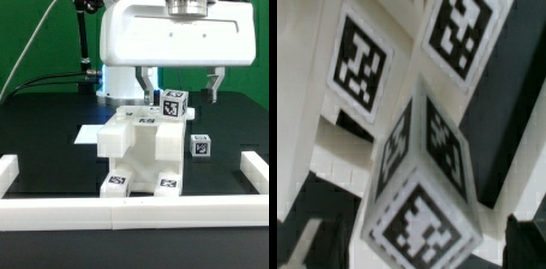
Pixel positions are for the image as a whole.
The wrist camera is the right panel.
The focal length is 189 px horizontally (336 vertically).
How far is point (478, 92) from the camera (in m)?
0.194
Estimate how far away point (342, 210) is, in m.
0.250
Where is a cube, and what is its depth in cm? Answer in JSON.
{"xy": [421, 168], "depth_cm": 5.6}
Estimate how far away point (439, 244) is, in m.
0.065
